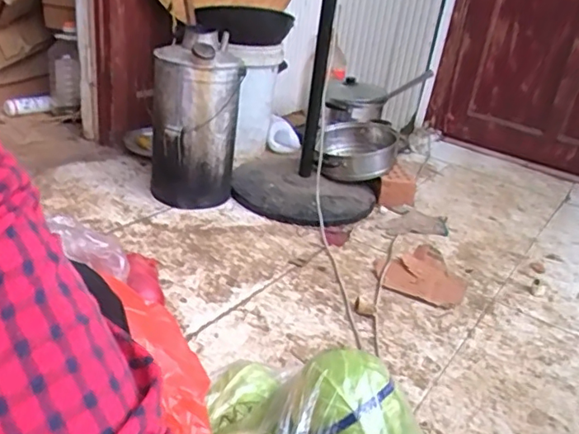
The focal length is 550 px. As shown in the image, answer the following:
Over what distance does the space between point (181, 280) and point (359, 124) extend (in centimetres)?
76.7

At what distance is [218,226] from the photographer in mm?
1339

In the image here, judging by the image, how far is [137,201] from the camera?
1383 mm

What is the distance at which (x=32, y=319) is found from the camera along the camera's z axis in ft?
0.729

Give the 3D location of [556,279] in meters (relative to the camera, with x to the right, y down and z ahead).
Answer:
(0.614, 0.143, 1.271)

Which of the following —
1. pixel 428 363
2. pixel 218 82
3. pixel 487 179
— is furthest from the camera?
pixel 487 179

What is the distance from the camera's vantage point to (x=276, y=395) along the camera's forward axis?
2.384 feet

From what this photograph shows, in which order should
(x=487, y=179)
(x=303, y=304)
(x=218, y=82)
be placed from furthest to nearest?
(x=487, y=179) → (x=218, y=82) → (x=303, y=304)

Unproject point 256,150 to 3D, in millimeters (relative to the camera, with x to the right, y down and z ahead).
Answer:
(-100, -204, 1697)

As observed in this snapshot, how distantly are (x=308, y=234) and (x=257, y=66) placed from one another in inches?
18.76

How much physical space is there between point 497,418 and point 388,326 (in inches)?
10.27

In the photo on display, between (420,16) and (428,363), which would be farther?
(420,16)

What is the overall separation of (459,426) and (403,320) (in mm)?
263

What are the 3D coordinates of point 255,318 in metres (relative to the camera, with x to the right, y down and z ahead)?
(-0.066, 0.194, 1.059)

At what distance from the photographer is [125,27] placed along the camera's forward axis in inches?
58.00

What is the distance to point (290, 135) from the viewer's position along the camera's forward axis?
1716 millimetres

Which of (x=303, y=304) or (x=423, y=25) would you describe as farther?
(x=423, y=25)

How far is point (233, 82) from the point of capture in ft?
4.088

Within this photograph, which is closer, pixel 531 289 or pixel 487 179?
pixel 531 289

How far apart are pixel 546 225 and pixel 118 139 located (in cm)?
123.4

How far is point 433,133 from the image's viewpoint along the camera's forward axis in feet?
6.248

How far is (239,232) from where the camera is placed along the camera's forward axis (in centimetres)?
132.8

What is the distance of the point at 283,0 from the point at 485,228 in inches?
34.67
